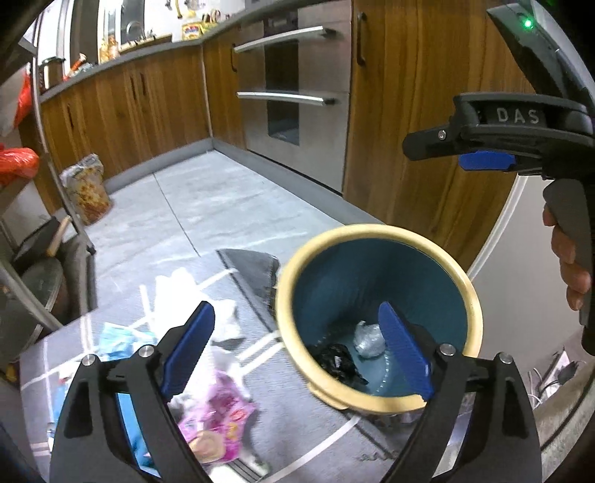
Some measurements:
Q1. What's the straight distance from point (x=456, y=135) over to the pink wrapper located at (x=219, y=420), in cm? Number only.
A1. 24

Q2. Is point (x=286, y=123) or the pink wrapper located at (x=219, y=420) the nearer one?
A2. pink wrapper located at (x=219, y=420)

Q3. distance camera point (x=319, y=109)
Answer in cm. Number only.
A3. 58

